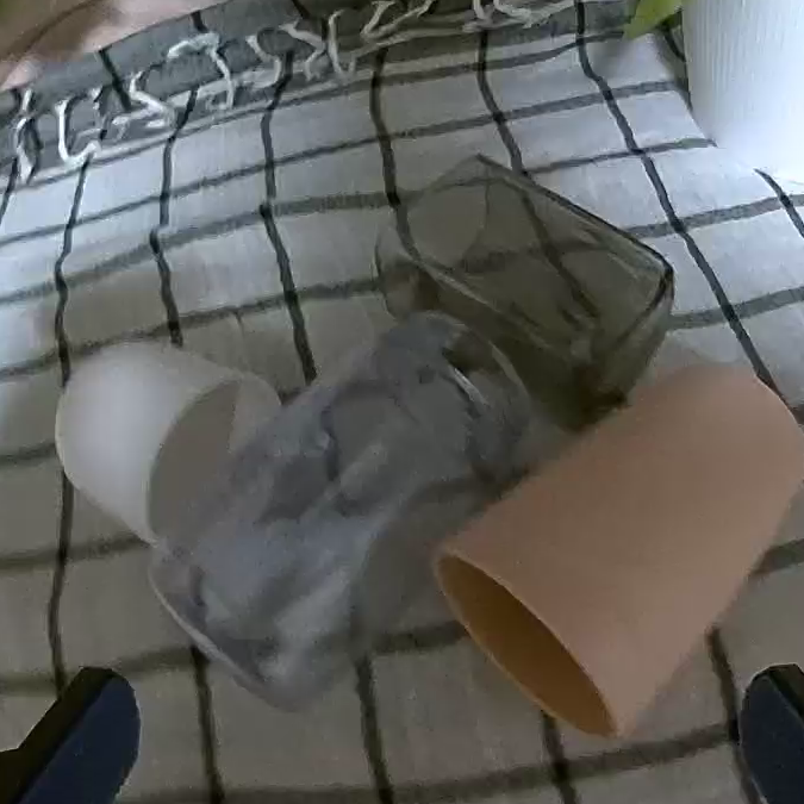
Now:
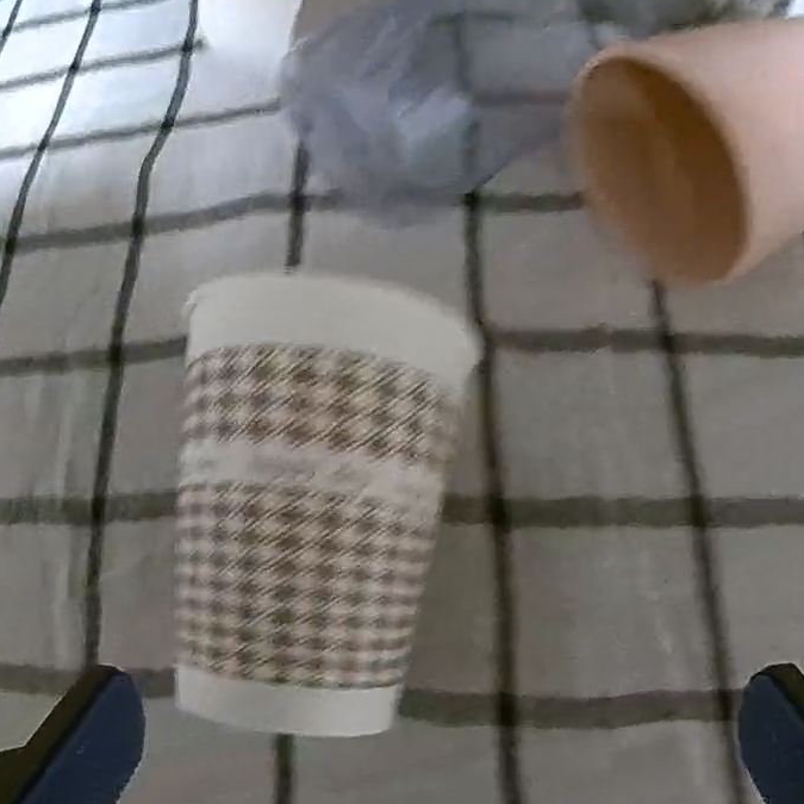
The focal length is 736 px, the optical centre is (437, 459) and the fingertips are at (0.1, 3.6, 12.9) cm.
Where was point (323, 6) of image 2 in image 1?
[174, 486]
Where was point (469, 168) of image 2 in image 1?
[355, 646]
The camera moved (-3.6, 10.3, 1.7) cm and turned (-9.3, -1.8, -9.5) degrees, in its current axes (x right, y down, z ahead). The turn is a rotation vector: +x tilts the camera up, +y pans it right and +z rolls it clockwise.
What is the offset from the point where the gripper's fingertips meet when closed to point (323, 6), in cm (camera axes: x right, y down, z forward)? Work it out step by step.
Same point in image 1: (174, 486)
Lens distortion: too large to triangulate
Depth: about 19.9 cm
Right of the camera: about -3.6 cm
Down from the camera: about -14.4 cm
Offset = (right, down, depth) - fingertips = (-3.6, -14.4, 19.9) - (0.1, 3.6, 12.9) = (-3.7, -18.0, 7.0) cm
Between the fingers? no
